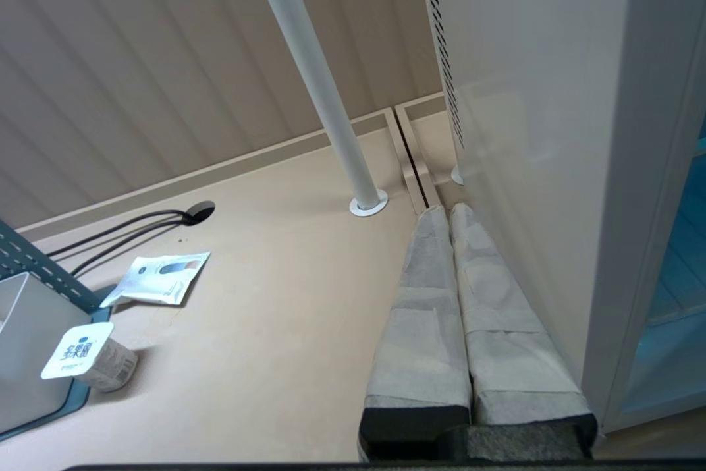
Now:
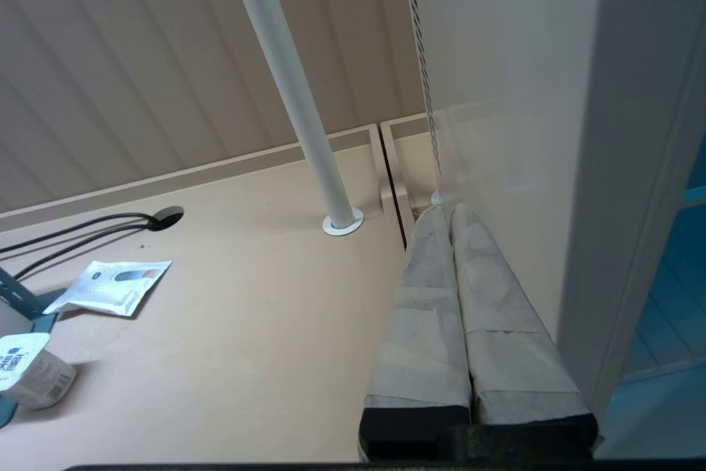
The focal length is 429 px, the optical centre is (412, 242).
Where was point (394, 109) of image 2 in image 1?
[408, 91]
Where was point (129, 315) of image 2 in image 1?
[178, 303]
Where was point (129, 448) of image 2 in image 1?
[195, 420]
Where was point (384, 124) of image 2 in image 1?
[399, 107]
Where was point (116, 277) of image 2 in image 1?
[160, 270]
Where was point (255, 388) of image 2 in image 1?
[303, 360]
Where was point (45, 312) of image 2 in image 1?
[101, 306]
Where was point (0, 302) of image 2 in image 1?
[62, 298]
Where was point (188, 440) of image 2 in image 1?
[248, 409]
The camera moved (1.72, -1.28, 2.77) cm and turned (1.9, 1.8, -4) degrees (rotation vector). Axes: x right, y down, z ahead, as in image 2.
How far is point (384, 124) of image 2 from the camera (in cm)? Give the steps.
Match in image 1: (399, 107)
Lens distortion: small
Corrected for the turn = (399, 107) rotated by (-1.9, -1.8, 4) degrees = (395, 121)
Disparity in x = 395 - 384 = 11 px
Pixels from centre = 395 - 412 = -17 px
Depth = (focal length · move right - pixels from centre · move ahead) / disparity = (429 · 1.72 - (-17) · 2.77) / 11 = (737.88 - (-47.09)) / 11 = 784.97 / 11 = 71.4 cm
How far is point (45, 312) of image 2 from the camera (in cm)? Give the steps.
Match in image 1: (101, 306)
Lens distortion: small
Corrected for the turn = (101, 306) rotated by (-1.9, -1.8, 4) degrees = (74, 299)
Disparity in x = 74 - 45 = 29 px
Pixels from centre = 74 - 412 = -338 px
Depth = (focal length · move right - pixels from centre · move ahead) / disparity = (429 · 1.72 - (-338) · 2.77) / 29 = (737.88 - (-936.26)) / 29 = 1674.14 / 29 = 57.7 cm
